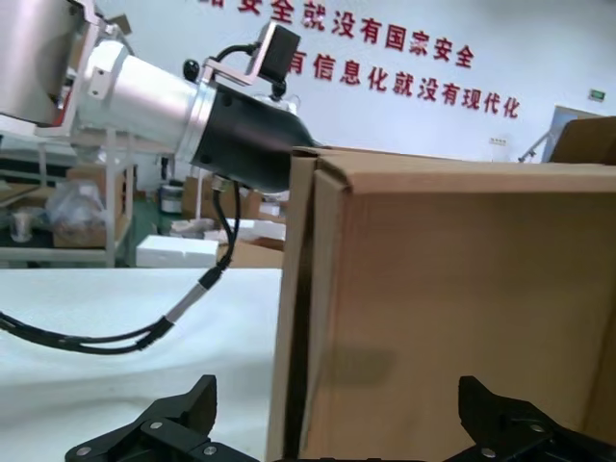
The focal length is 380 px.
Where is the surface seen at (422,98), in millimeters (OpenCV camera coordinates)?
(1523, -1832, 5112)

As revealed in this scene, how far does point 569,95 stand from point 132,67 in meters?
7.066

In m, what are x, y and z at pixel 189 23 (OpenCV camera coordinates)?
(-1.297, -2.249, 4.008)

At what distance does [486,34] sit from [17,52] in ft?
19.932

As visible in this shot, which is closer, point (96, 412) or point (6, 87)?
point (6, 87)

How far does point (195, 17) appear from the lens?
4.011 meters

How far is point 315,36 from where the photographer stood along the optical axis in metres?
4.571

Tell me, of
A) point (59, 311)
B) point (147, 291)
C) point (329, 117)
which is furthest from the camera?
point (329, 117)

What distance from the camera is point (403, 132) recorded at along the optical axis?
5169mm

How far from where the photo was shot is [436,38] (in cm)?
493.4

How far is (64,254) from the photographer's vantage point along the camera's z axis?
1492 mm

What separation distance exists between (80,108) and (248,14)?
14.882 feet

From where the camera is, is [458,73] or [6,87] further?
[458,73]

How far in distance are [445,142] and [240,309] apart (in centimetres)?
540.5

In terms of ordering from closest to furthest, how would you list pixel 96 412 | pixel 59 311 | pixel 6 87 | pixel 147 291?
1. pixel 6 87
2. pixel 96 412
3. pixel 59 311
4. pixel 147 291

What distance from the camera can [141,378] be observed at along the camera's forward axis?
38.6 centimetres

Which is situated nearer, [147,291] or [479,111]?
[147,291]

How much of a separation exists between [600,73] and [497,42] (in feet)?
6.407

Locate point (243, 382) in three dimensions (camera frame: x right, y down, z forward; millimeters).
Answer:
(-71, 160, 402)

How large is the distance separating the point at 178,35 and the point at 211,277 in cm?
442.9

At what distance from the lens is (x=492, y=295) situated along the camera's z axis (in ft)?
0.719

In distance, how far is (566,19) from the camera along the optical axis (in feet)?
17.386

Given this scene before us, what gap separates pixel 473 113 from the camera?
17.556ft
